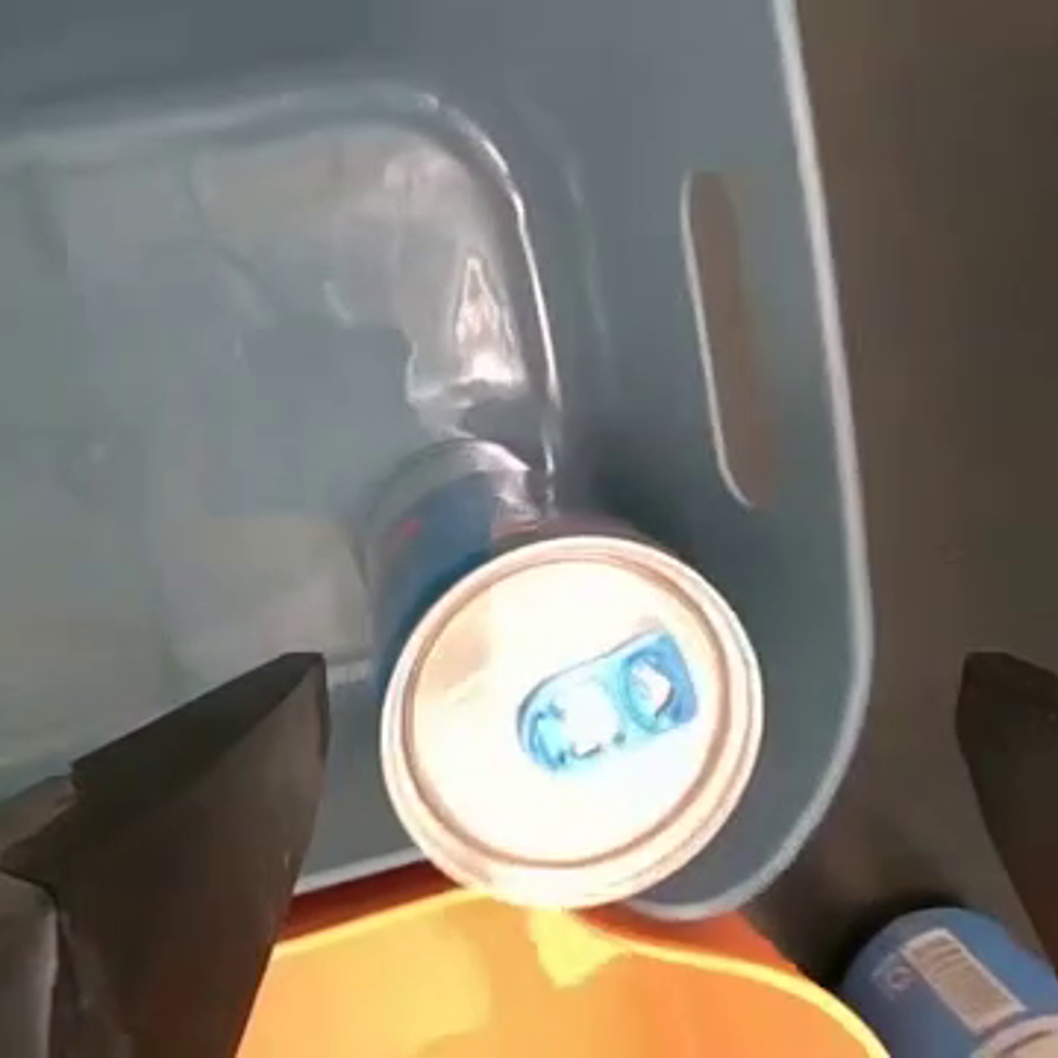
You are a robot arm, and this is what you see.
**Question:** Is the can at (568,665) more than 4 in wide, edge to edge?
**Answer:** no

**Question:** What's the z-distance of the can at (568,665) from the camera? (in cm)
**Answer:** 13.1 cm

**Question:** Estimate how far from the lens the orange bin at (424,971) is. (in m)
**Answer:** 0.274 m

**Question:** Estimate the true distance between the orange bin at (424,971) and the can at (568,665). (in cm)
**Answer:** 18.3 cm

